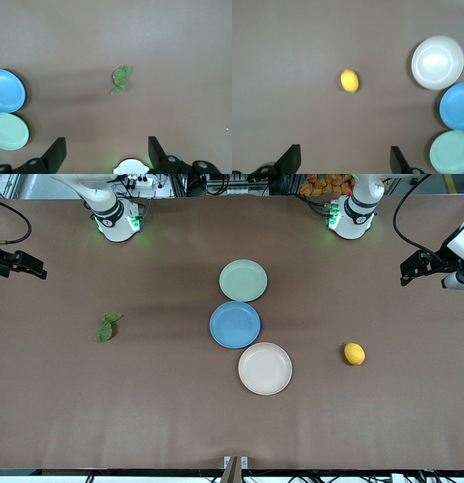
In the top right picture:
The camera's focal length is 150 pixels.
jaw tips to the lemon near column 349, row 80 forward along the gripper's axis	40.0cm
Up or down in image to aim the fingers at the lemon near column 349, row 80	Up
